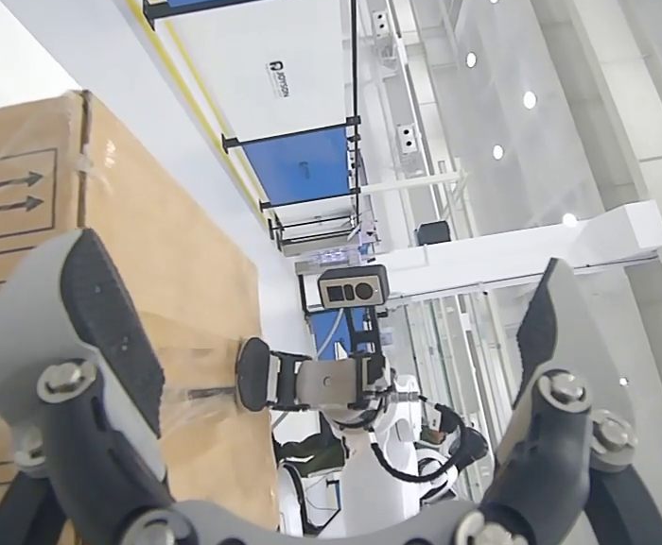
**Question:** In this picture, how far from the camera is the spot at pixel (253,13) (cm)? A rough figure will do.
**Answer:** 240 cm

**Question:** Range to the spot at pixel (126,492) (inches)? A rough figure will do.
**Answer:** 3 in

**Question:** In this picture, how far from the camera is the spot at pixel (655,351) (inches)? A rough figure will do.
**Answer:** 214 in

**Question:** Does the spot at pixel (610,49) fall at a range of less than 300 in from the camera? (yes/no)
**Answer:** yes

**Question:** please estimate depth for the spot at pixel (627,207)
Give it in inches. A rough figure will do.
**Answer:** 195 in

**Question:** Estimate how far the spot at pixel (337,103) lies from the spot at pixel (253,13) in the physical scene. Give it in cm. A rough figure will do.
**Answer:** 99 cm

